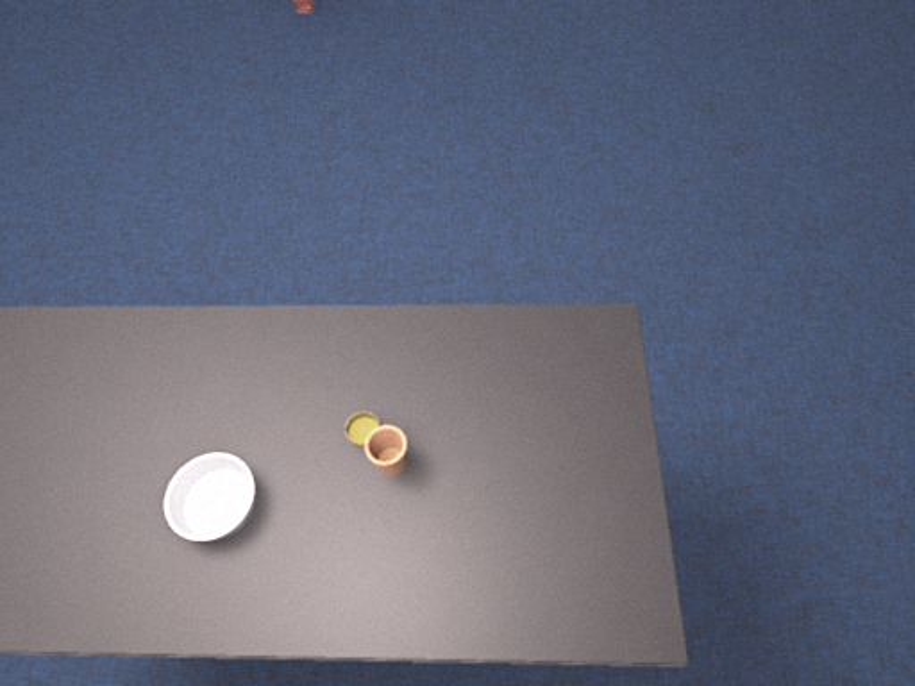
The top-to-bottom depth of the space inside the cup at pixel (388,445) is 2.8 inches.
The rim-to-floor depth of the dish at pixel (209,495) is 1.7 inches.
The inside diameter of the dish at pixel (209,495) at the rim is 5.2 inches.
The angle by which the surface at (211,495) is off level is 0°.
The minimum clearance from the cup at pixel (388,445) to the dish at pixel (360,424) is 0.7 inches.
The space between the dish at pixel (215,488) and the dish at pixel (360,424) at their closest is 6.5 inches.
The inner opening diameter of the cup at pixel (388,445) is 2.3 inches.
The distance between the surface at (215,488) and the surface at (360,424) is 10.2 inches.
